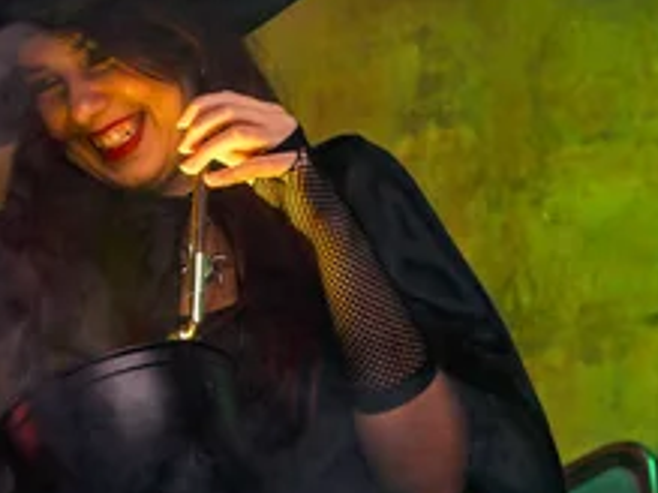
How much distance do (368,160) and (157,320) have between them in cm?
31

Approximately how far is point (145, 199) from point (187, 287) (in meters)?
0.13

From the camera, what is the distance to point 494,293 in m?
2.69

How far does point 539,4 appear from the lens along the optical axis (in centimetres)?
272

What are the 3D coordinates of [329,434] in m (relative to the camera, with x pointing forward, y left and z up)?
(2.70, 0.00, -0.21)

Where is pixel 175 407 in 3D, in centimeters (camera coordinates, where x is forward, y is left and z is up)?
(264, 17, -18)

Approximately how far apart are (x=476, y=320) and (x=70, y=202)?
1.69 feet

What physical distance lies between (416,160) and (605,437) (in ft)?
1.27

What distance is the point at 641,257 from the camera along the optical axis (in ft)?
8.61

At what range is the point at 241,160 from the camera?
2.79m

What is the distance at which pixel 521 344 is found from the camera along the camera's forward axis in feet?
8.75

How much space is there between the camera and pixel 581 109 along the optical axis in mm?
2676

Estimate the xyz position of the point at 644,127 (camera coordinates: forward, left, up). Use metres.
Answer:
(2.65, -0.34, 0.13)

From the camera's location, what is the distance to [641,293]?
8.58 ft

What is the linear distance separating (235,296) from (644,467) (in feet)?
1.67

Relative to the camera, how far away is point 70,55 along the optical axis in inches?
113

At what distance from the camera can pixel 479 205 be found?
2.71m

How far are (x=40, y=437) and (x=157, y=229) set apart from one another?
290mm
